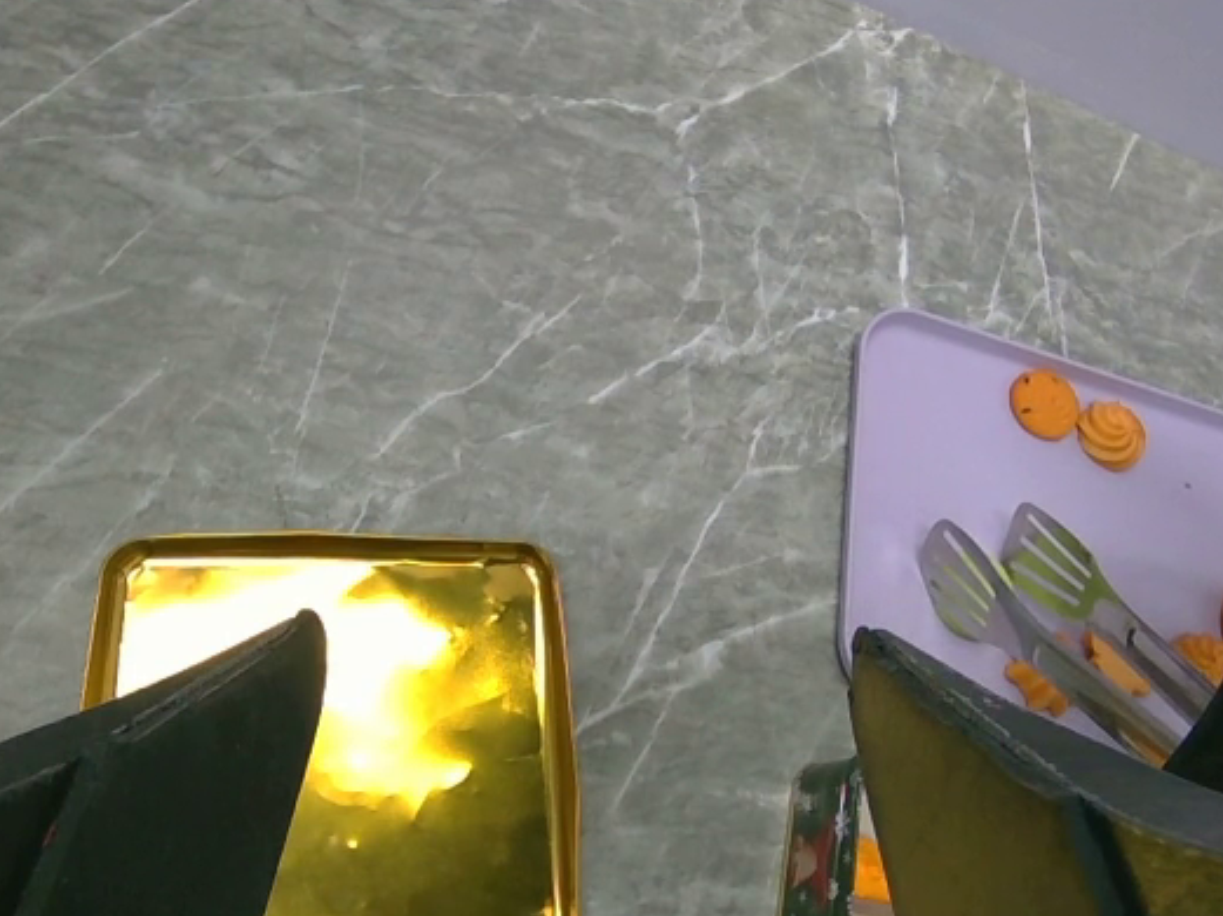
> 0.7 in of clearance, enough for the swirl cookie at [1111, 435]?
No.
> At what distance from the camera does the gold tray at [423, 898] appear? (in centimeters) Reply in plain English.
In this image, the depth of the gold tray at [423, 898] is roughly 34.6 cm.
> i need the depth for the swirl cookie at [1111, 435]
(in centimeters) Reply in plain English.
Relative to the camera, the swirl cookie at [1111, 435] sits at a depth of 50.8 cm.
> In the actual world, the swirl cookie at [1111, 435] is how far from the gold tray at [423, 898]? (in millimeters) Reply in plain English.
The real-world distance between the swirl cookie at [1111, 435] and the gold tray at [423, 898] is approximately 429 mm.
